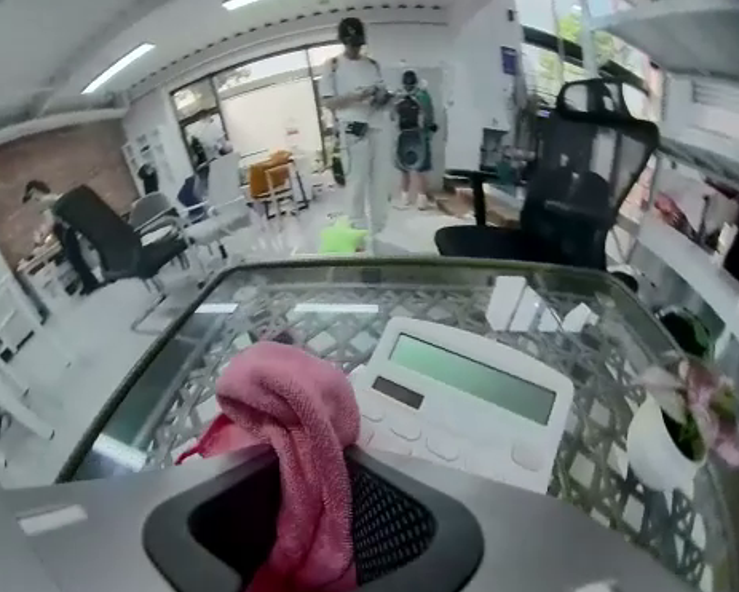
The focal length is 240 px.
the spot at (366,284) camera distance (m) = 0.30
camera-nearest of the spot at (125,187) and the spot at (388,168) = spot at (388,168)
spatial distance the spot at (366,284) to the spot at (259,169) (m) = 2.45
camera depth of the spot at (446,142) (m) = 3.19
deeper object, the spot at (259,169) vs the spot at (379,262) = spot at (259,169)
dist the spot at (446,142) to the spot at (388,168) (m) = 2.20
